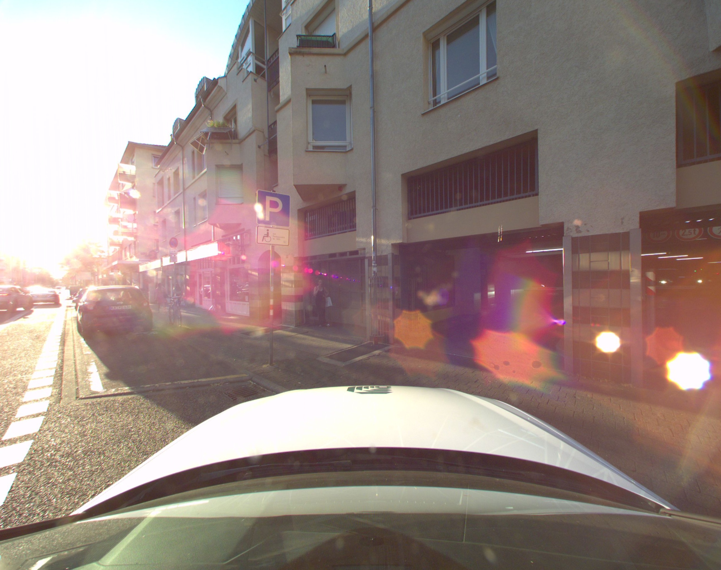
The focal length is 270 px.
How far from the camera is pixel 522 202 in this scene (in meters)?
4.59

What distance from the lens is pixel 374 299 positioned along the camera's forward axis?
6.34 meters

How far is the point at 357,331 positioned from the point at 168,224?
19250 millimetres

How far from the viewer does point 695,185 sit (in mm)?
3325

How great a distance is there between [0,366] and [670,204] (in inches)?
461

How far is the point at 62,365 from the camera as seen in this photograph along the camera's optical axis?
5523mm

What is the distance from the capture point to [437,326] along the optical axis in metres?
7.68

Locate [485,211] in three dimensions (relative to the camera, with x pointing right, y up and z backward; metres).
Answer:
(2.23, 1.31, -5.01)

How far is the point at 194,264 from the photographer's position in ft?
54.0

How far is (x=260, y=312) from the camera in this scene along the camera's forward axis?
1068 centimetres

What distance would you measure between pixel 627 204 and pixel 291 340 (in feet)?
22.5

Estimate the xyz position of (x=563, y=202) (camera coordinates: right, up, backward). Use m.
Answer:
(2.98, 1.20, -4.06)

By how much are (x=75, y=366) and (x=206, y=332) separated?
3.27m

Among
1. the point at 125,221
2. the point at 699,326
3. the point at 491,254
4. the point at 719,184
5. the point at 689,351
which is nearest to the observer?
the point at 719,184

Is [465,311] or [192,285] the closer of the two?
[465,311]

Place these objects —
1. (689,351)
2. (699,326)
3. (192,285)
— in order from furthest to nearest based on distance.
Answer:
(192,285), (699,326), (689,351)

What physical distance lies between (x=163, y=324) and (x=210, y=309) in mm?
4469

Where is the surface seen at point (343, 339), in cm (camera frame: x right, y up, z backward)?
(-59, -145, -710)

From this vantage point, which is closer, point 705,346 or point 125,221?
point 705,346

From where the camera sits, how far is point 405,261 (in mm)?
7052

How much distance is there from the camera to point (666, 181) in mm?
3478

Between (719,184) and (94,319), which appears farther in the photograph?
(94,319)

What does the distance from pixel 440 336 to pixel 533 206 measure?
3.56m
